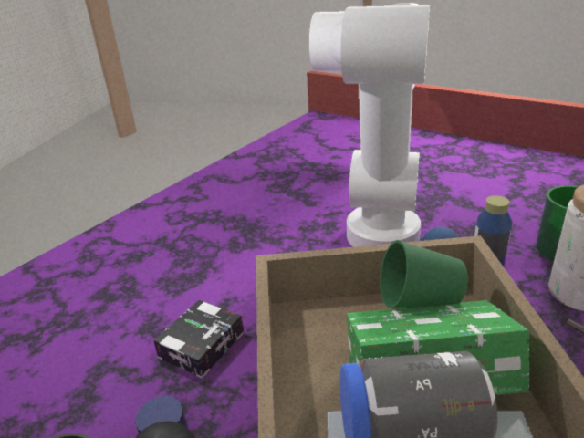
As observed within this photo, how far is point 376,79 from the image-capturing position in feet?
1.980

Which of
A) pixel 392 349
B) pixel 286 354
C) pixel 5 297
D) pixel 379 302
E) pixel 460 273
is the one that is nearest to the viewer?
pixel 392 349

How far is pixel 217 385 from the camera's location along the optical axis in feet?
1.898

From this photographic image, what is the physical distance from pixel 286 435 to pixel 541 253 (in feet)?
1.579

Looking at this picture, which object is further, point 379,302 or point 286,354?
point 379,302

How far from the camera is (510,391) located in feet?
1.634

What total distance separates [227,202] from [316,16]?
0.369m

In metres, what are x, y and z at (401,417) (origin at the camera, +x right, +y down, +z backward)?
(0.087, 0.158, -0.404)

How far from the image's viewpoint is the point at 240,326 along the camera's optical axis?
63.8cm

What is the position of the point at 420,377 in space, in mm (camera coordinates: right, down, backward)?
(106, 131, -420)

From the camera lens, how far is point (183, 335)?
61.0 cm

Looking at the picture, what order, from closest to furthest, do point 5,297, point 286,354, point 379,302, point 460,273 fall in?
point 460,273 < point 286,354 < point 379,302 < point 5,297

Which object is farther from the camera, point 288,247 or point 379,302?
point 288,247

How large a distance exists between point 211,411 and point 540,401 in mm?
345

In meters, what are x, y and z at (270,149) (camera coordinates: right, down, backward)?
(-0.049, -0.161, -1.167)

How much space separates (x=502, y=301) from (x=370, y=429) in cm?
27.1

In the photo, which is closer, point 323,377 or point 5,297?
point 323,377

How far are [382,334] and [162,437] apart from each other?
0.747ft

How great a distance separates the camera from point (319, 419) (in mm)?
528

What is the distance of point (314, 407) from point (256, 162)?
0.658 m

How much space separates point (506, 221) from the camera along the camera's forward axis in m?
0.699

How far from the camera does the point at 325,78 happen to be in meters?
1.315

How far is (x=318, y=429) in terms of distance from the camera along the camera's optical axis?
518mm
